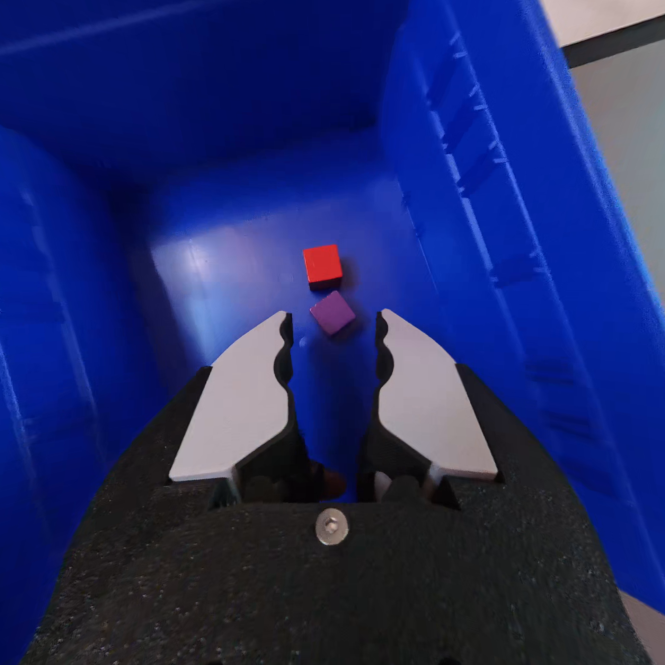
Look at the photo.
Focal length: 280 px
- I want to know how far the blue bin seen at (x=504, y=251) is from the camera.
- 0.123m
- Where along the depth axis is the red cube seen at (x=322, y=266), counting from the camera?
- 0.159m
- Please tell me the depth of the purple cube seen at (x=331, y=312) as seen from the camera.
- 0.157m
